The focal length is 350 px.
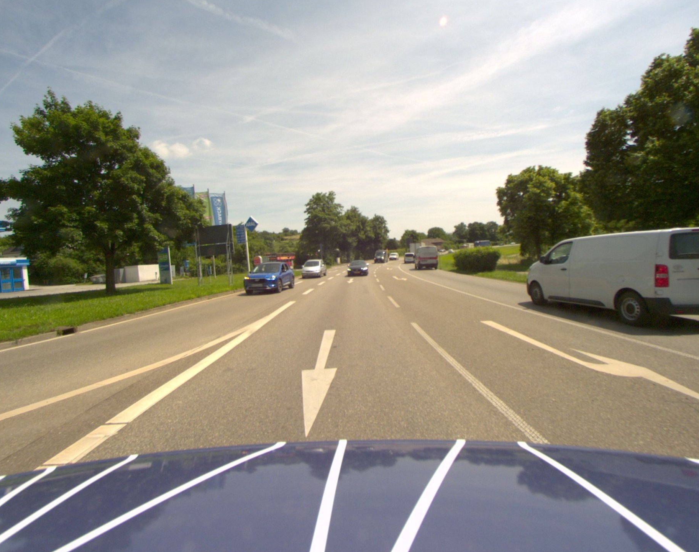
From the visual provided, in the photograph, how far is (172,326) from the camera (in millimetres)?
10414

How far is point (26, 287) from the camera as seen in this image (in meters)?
40.5

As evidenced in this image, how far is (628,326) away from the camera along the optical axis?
7.66m

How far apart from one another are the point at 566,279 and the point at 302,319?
7109mm

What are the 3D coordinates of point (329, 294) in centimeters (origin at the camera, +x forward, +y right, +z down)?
(1709, -100, 90)

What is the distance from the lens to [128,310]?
12.6 metres

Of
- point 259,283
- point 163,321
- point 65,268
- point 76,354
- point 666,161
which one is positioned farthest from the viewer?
point 65,268

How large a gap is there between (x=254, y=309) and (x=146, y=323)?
3.60 m

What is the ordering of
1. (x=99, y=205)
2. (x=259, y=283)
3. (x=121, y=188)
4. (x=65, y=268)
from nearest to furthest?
1. (x=259, y=283)
2. (x=121, y=188)
3. (x=99, y=205)
4. (x=65, y=268)

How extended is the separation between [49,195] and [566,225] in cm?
3437

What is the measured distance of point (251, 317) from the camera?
11197mm

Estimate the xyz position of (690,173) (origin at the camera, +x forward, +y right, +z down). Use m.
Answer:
(11.14, 10.79, -3.25)

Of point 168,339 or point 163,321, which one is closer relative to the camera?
point 168,339

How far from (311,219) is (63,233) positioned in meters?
50.2

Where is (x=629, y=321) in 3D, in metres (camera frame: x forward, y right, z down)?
(6.93, 5.46, 0.87)

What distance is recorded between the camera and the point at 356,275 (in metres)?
32.8

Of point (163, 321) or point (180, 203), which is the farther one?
point (180, 203)

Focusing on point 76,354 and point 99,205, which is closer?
point 76,354

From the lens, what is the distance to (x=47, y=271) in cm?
5711

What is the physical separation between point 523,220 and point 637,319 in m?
25.6

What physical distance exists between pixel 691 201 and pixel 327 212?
5762cm

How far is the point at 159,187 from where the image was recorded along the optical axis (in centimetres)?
2135

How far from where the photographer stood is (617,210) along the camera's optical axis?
15363 mm
